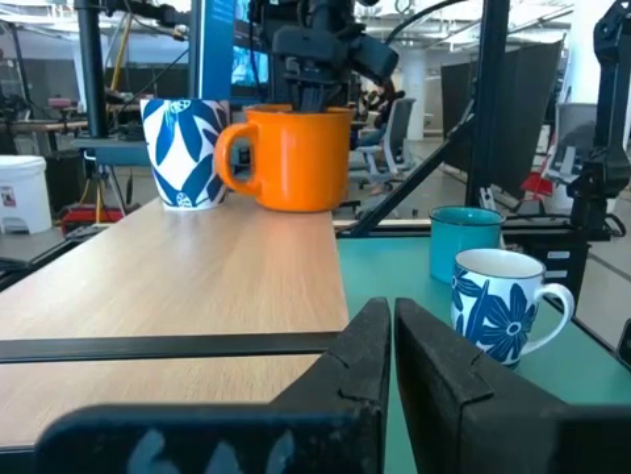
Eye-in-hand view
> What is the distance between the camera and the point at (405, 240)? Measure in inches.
30.9 inches
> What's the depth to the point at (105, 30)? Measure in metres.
1.235 metres
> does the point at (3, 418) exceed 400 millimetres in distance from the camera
No
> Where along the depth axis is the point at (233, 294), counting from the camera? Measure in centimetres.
24.8 centimetres
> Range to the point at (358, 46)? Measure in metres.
0.455 metres
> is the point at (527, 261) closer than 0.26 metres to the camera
No
